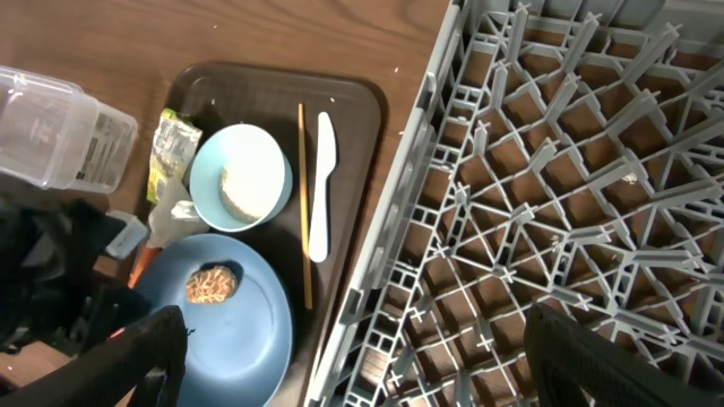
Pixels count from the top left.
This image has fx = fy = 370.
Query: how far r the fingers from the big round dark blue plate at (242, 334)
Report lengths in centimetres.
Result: 37.4 centimetres
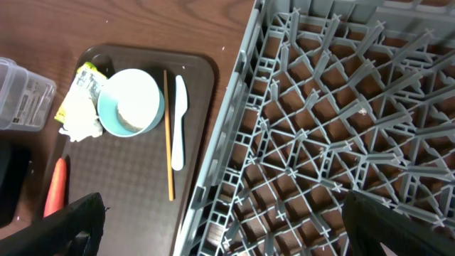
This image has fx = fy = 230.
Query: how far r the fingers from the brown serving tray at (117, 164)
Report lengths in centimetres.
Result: 39.6 centimetres
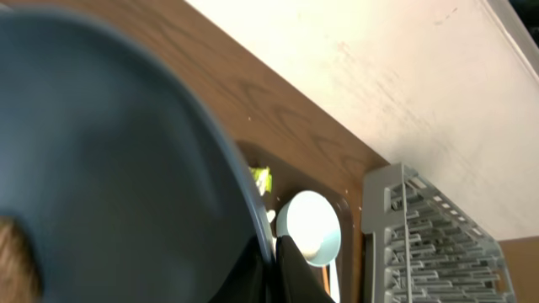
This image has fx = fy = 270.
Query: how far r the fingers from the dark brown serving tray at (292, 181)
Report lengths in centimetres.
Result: 42.1 centimetres
